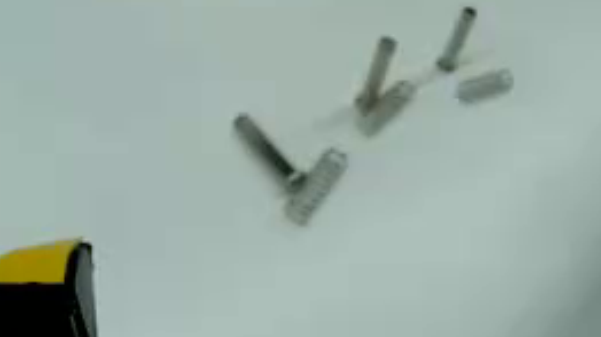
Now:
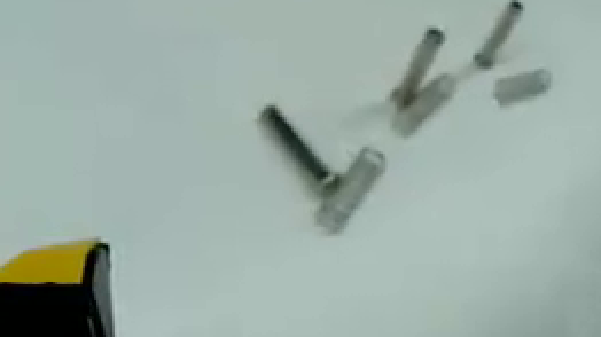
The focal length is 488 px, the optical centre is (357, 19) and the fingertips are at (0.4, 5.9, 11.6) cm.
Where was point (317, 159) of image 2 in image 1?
[283, 157]
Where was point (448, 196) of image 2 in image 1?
[409, 190]
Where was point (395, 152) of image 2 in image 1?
[358, 152]
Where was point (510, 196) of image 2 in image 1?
[471, 188]
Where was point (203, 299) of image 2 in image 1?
[181, 289]
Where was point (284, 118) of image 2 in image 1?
[253, 123]
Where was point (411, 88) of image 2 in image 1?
[373, 93]
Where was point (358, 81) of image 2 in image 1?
[324, 89]
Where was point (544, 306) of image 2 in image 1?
[510, 300]
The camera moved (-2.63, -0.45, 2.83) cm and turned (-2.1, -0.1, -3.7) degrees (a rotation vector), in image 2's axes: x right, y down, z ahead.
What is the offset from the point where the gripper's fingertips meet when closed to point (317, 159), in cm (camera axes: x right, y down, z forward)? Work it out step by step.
Match in image 1: (283, 157)
Lens distortion: small
With the camera's turn undone = (283, 157) rotated by (2.1, 0.1, 3.7) degrees = (276, 133)
Shift in x = 276 − 317 = -41 px
Pixels from centre = 276 − 357 = -81 px
Depth = (focal length × move right − pixels from centre × move ahead) ÷ shift = (488 × (-2.63) − (-81) × 2.83) ÷ (-41) = (-1283.44 − (-229.23)) ÷ (-41) = -1054.21 ÷ (-41) = 25.7 cm
Right of the camera ≈ -2.1 cm
Down from the camera ≈ 7.6 cm
From the fingertips = (right, down, depth) − fingertips = (-2.1, 7.6, 25.7) − (0.4, 5.9, 11.6) = (-2.5, 1.7, 14.1) cm
Between the fingers? no
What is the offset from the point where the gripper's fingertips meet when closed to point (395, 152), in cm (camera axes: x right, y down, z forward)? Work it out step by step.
Match in image 1: (358, 152)
Lens distortion: small
With the camera's turn undone = (358, 152) rotated by (2.1, 0.1, 3.7) degrees = (351, 133)
Shift in x = 351 − 395 = -44 px
Pixels from centre = 351 − 357 = -6 px
Depth = (focal length × move right − pixels from centre × move ahead) ÷ shift = (488 × (-2.63) − (-6) × 2.83) ÷ (-44) = (-1283.44 − (-16.98)) ÷ (-44) = -1266.46 ÷ (-44) = 28.8 cm
Right of the camera ≈ 2.3 cm
Down from the camera ≈ 8.1 cm
From the fingertips = (right, down, depth) − fingertips = (2.3, 8.1, 28.8) − (0.4, 5.9, 11.6) = (1.9, 2.2, 17.2) cm
Between the fingers? no
